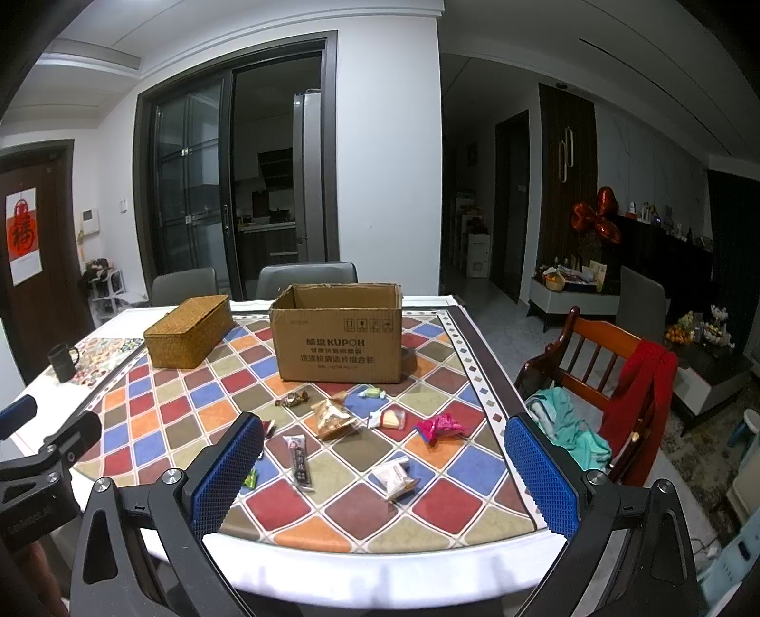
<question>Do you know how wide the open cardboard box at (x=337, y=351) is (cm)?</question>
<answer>I'd estimate 22.5 cm.</answer>
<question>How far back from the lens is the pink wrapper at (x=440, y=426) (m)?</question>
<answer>Roughly 0.388 m from the viewpoint.</answer>
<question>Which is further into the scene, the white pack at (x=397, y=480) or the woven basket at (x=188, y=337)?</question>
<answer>Farther: the woven basket</answer>
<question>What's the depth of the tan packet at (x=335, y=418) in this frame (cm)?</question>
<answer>The tan packet at (x=335, y=418) sits about 40.7 cm away.</answer>
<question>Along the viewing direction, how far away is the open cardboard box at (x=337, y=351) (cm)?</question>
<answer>Close to 49.9 cm.</answer>
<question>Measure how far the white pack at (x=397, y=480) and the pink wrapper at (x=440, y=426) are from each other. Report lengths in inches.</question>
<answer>It comes to 4.3 in.</answer>
